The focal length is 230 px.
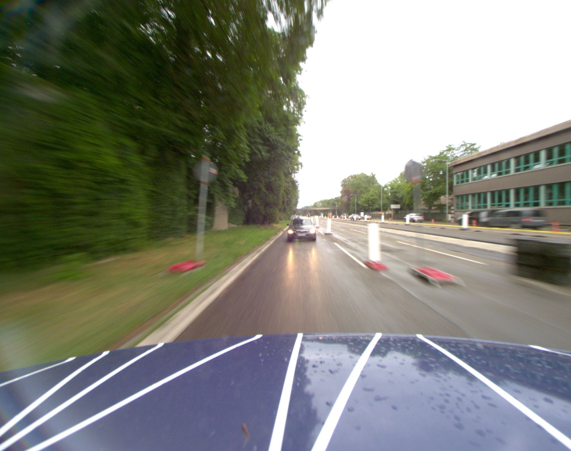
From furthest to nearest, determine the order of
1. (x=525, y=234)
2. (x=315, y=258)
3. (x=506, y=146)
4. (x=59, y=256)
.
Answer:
(x=506, y=146) → (x=525, y=234) → (x=315, y=258) → (x=59, y=256)

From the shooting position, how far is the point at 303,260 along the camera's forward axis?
29.7 feet

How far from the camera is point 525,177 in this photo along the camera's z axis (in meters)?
25.5

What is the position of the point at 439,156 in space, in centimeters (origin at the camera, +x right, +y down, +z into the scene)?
(2818, -1250, 4004)

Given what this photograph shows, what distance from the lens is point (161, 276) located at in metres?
5.69

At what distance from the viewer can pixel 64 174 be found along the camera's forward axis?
5714 mm

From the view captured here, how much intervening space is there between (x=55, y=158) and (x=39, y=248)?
1.94 m

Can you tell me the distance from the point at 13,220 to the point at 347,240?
14.1 meters

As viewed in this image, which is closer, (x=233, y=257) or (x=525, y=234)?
(x=233, y=257)

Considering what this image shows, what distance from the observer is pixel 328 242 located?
1441 centimetres

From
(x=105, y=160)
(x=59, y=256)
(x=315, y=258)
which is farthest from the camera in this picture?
(x=315, y=258)

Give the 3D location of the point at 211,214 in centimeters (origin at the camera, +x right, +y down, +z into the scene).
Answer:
(-489, -74, 1594)

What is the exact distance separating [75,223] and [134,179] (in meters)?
1.97

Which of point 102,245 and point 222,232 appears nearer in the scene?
point 102,245

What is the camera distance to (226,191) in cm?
1546

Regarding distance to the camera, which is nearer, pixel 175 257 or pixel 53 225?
pixel 53 225

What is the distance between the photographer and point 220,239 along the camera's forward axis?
43.2 feet

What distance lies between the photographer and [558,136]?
2187 centimetres

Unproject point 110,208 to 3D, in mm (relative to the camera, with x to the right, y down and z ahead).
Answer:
(-4590, -456, 6460)

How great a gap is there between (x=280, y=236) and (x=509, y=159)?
31881 millimetres

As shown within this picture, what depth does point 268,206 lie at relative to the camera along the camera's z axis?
2709 cm

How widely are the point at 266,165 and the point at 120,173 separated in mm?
16867

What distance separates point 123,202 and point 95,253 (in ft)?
4.97
